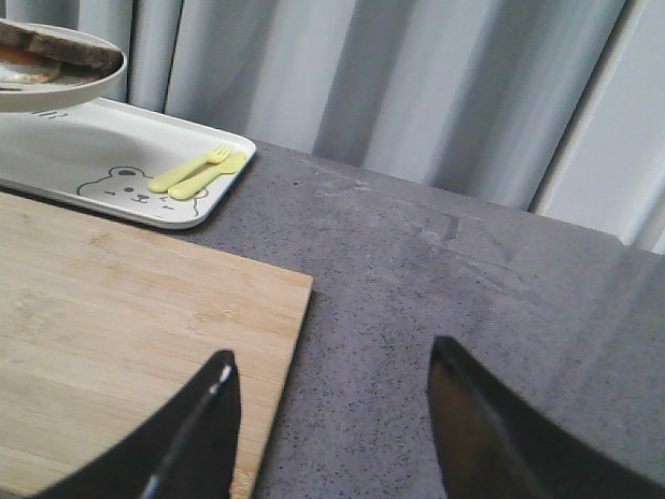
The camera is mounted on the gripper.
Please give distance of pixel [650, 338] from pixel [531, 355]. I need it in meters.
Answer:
0.160 m
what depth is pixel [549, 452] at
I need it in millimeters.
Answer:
71 mm
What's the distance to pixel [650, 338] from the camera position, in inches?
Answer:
20.8 in
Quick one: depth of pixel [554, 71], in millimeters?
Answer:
682 mm
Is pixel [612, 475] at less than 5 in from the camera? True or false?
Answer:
True
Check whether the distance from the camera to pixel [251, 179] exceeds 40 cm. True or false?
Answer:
True
